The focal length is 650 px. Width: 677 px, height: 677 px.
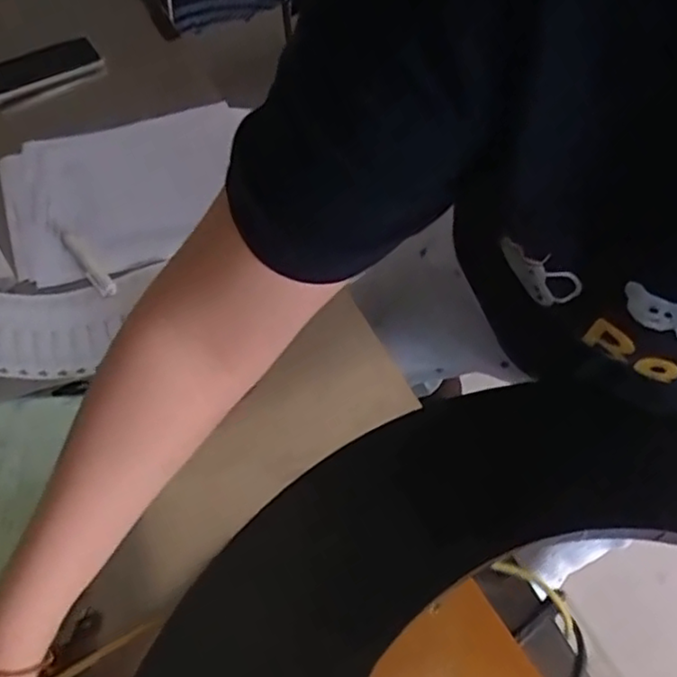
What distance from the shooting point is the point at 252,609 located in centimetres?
54.3

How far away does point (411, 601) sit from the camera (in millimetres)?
574

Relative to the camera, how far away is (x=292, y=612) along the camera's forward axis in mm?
553

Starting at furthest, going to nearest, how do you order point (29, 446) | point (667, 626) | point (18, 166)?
point (667, 626), point (18, 166), point (29, 446)

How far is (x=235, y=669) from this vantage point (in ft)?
1.750

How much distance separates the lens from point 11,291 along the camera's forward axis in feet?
2.228

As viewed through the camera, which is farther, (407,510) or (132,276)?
(132,276)

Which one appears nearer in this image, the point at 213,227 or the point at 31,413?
the point at 213,227

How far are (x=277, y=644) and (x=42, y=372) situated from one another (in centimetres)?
32.6

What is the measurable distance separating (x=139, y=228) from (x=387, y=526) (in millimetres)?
434

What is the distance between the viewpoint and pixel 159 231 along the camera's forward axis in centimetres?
74.5

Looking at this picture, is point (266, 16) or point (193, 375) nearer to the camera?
point (193, 375)

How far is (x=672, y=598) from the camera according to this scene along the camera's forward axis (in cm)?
118.1

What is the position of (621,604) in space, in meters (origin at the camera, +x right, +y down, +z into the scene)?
(0.498, 0.468, 1.147)

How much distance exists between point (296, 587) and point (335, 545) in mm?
48

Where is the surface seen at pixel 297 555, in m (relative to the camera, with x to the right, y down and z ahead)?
(-0.035, 0.184, 0.555)

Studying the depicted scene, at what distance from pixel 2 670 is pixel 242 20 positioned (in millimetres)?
1878

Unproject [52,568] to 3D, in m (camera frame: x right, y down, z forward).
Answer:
(-0.162, 0.130, 0.369)

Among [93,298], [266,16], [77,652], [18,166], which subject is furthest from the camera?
[266,16]

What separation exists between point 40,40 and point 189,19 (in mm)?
651

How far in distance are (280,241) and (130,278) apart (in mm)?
426

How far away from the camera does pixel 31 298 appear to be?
66.7cm

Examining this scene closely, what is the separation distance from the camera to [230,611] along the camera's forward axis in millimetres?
536
